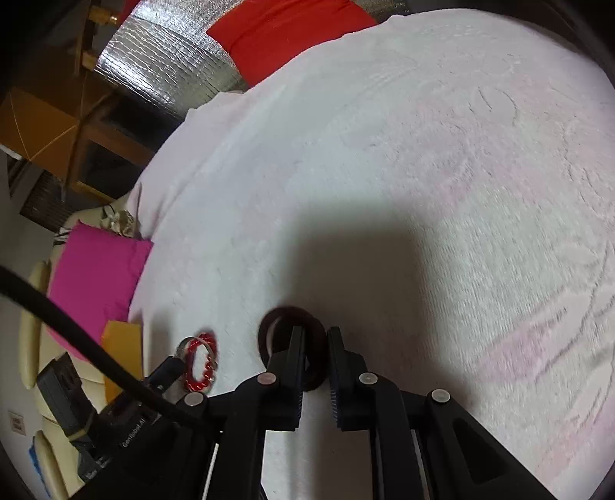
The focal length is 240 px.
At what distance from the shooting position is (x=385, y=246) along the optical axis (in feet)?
0.433

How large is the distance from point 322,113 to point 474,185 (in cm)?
18.1

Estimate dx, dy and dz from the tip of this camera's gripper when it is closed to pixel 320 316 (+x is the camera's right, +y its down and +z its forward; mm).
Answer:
(5, -8, 14)

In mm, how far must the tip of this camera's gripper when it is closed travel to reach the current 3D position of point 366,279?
44

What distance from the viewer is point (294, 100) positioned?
27.0 centimetres

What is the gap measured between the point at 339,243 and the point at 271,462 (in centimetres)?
16.5

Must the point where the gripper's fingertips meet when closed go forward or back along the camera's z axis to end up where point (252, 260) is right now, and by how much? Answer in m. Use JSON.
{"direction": "forward", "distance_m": 0.072}

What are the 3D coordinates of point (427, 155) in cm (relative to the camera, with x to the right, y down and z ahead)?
(7.8, -7.7, 13.2)

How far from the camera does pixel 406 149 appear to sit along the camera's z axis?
0.467 ft

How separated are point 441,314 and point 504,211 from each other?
0.224 feet

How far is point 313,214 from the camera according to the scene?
0.568 feet

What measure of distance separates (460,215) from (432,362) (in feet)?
0.261

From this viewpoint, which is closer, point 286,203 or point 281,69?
point 286,203

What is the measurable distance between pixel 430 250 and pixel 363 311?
50 millimetres

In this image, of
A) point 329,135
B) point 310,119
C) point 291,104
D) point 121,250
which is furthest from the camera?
point 121,250

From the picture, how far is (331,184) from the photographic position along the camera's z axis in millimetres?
172

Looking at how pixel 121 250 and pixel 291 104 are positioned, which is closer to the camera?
pixel 291 104

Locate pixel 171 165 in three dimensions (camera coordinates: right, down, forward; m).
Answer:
(-0.333, -0.250, 0.451)

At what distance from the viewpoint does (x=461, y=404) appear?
0.268 ft

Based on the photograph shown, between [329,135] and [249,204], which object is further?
[249,204]

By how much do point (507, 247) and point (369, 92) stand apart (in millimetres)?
198

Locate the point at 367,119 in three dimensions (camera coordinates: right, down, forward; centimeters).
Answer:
(4.9, -13.3, 17.3)

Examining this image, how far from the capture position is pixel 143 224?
1.745ft

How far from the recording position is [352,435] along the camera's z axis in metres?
0.107

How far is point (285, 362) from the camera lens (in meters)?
0.089

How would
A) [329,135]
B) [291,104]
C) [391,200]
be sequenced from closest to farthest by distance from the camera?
[391,200], [329,135], [291,104]

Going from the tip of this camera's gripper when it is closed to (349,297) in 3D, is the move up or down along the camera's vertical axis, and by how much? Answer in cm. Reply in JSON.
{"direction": "up", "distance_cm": 2.1}
